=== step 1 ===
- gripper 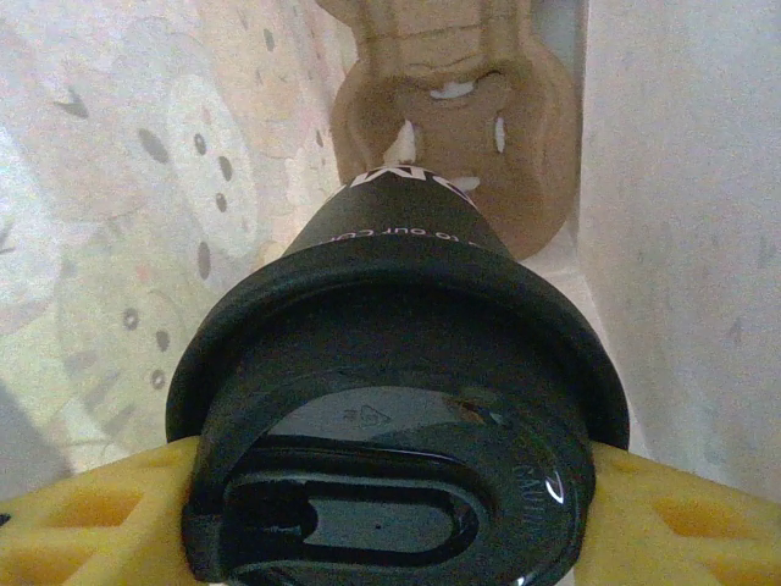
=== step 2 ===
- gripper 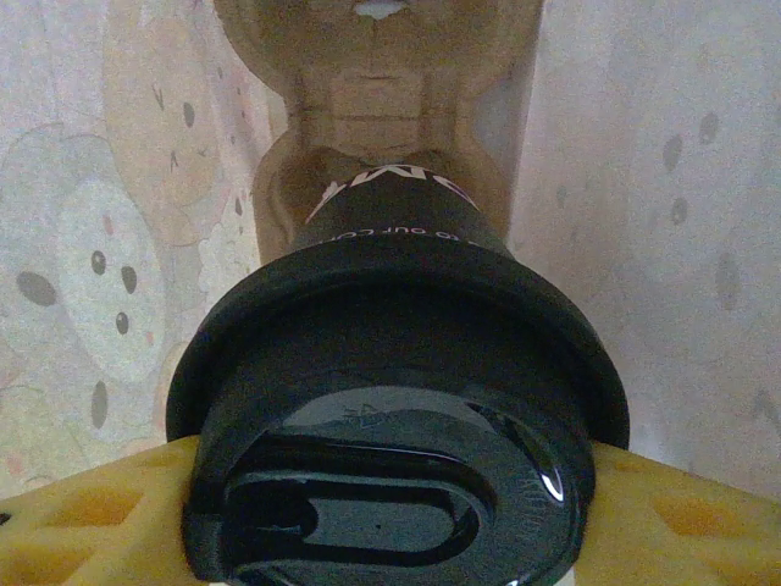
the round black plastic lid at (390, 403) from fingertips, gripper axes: 1 mm left, 29 mm up, 17 mm back
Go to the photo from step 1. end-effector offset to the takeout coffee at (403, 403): 1 mm right, 28 mm up, 15 mm back
